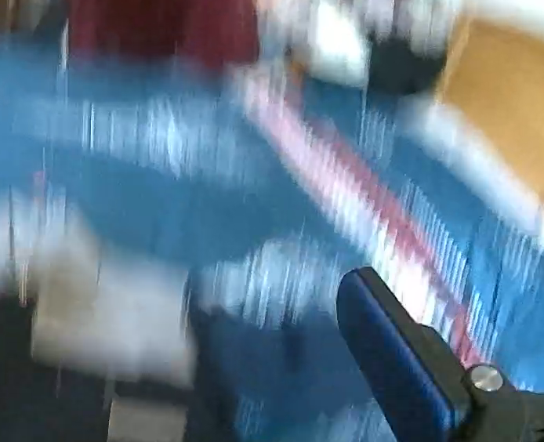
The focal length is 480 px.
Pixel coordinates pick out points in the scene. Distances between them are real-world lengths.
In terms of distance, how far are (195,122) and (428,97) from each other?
91.3cm

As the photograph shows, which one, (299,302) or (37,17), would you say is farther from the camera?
(37,17)

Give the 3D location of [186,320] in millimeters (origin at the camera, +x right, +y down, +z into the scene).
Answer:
(-96, 117, 551)

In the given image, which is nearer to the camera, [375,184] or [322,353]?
[322,353]

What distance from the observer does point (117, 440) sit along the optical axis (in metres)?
0.39

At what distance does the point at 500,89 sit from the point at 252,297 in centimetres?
112.8

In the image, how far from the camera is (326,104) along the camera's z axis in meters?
1.46

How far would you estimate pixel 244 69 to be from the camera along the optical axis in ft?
5.38

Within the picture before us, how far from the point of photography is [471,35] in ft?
4.86

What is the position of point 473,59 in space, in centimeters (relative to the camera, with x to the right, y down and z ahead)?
(71.1, -49.0, 145.6)

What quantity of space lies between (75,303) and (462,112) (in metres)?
1.35

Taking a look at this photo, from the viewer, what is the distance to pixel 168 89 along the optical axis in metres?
1.24

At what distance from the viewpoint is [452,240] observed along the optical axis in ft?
2.64

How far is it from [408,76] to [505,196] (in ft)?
2.17

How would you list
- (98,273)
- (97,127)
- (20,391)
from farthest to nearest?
(97,127), (98,273), (20,391)

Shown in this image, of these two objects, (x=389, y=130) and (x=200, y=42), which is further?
(x=200, y=42)

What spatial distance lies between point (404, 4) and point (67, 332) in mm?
1607

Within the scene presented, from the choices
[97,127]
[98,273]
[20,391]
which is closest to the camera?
[20,391]

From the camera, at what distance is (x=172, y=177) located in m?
0.83

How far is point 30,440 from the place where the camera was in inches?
13.72

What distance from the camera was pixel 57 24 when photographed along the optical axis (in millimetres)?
1513

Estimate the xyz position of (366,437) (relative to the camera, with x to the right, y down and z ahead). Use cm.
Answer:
(11.4, 23.0, 47.3)

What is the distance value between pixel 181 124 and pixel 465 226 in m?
0.65
